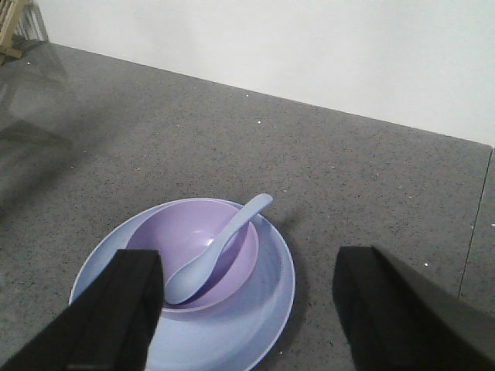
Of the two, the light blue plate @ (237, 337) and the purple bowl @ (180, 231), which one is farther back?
the purple bowl
